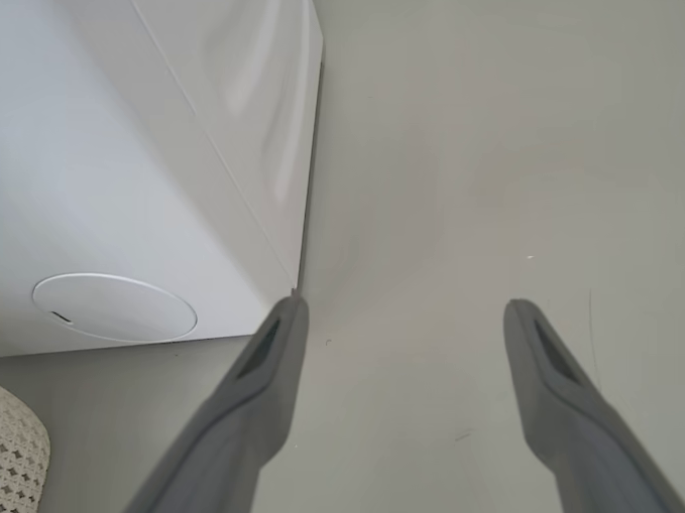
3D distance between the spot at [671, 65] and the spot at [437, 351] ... 0.390 m
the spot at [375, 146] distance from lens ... 0.502 m
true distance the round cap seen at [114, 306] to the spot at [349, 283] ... 0.174 m
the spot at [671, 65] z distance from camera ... 0.465 m
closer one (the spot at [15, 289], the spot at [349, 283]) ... the spot at [15, 289]
